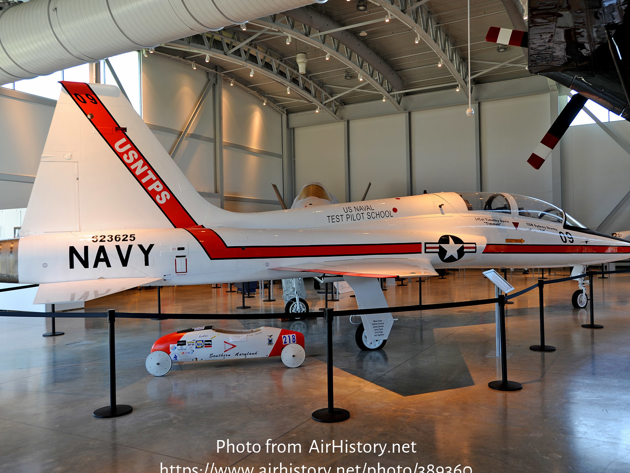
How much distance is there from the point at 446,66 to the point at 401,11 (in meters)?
4.82

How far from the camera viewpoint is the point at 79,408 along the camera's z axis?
14.6 feet

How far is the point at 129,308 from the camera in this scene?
39.8 feet

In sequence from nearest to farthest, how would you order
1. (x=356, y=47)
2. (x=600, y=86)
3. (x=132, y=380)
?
(x=600, y=86) < (x=132, y=380) < (x=356, y=47)

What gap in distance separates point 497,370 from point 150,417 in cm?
397

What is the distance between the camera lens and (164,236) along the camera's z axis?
6.23 meters

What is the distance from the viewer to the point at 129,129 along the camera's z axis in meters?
6.28

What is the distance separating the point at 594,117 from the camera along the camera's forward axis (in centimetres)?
2078

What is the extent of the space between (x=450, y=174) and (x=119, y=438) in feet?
72.0

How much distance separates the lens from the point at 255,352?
5.80 m

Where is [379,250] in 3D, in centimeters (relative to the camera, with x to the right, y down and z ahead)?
(106, 24, 735)

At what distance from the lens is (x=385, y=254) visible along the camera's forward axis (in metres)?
7.38

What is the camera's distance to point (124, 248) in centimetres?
594

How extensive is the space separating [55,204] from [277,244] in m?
3.02

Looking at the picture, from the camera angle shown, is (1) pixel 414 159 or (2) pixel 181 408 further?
(1) pixel 414 159

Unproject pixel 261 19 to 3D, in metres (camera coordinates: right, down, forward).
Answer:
(-1.80, -7.37, 15.40)

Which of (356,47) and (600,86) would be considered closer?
(600,86)

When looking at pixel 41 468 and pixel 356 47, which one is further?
pixel 356 47

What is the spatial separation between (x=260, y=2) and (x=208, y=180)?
14133 millimetres

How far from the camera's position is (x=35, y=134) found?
14701 mm

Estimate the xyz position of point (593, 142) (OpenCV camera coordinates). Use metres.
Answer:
(12.94, -4.38, 21.03)

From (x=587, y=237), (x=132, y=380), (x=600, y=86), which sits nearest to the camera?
(x=600, y=86)

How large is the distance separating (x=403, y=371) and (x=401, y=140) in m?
20.3
